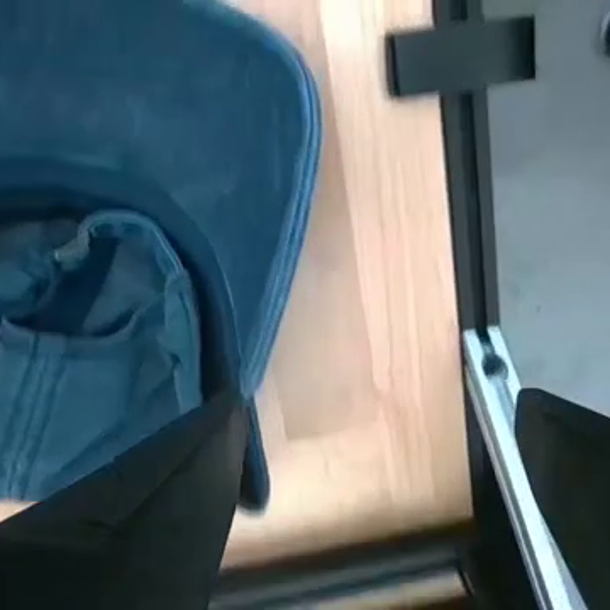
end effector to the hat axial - 4.6 in
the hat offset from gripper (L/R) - left: 5.0 in
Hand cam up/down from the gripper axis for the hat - up
